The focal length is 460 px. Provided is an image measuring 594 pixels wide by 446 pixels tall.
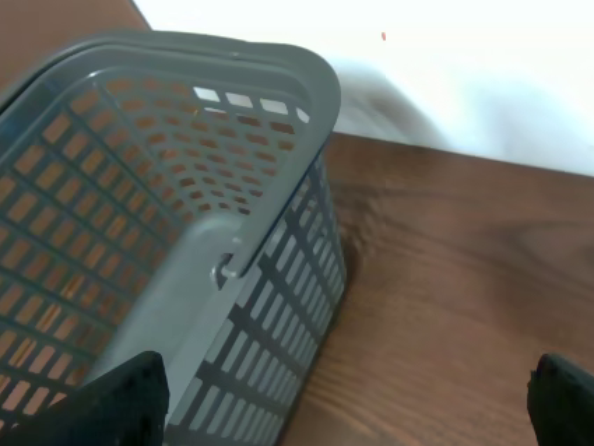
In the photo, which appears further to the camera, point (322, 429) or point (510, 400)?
point (322, 429)

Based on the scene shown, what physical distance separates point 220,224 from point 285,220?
0.308m

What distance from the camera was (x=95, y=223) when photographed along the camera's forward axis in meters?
0.480

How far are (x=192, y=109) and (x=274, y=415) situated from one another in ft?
0.933

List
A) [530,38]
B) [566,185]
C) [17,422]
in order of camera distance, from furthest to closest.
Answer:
[566,185] → [17,422] → [530,38]

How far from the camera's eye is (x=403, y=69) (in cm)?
50.3

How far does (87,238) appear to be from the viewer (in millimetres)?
477

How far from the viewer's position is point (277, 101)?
348 millimetres

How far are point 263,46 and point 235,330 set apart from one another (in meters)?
0.203

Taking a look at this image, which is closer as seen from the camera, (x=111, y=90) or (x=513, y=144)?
(x=111, y=90)

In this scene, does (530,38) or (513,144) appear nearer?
(530,38)

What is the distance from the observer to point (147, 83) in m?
0.435

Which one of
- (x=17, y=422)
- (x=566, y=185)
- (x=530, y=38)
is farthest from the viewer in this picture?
(x=566, y=185)

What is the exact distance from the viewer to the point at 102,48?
1.316 ft

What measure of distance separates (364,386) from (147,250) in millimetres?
292

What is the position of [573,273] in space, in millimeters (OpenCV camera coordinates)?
(290, 53, 448)

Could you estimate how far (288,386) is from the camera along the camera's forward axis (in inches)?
15.81

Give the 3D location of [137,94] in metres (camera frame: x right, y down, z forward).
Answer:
(-0.148, -0.121, 0.442)

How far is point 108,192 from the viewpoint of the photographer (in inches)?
19.01

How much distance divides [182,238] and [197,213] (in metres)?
0.037

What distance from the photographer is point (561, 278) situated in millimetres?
448

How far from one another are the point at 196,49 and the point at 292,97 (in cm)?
9.2

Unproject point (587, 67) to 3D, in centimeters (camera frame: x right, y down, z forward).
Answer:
(27.3, -14.6, 39.6)
